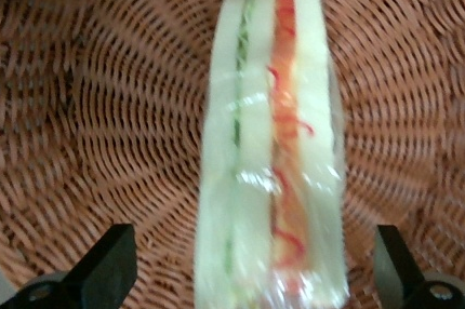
Q: How do I reposition the tool tip sideways and up or down so it's aimed at the basket at (70, 70)?
A: left by 0.111 meters; up by 0.055 meters
Q: how much distance between gripper fingers and the sandwich at (270, 170)
A: approximately 0.034 meters
Q: What distance along the pointing axis separates the jaws from the basket at (70, 70)?
A: approximately 0.083 meters
